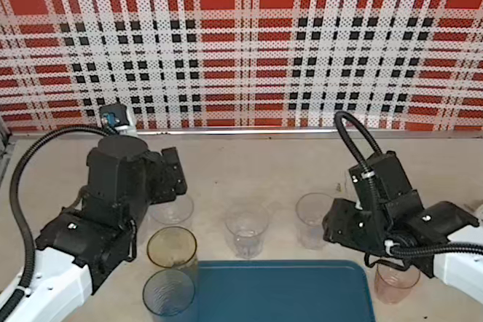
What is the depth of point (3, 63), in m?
1.12
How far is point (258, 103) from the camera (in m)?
1.25
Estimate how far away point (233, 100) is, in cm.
123.8
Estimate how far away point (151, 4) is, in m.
1.03
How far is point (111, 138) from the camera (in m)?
0.62
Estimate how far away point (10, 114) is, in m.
1.22
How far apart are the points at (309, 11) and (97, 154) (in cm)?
62.8
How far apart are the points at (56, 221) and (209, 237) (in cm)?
48.3
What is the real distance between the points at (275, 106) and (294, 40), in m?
0.20
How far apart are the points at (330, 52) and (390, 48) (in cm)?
12.3
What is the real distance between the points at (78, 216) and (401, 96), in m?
0.86
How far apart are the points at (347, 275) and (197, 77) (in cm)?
53.3
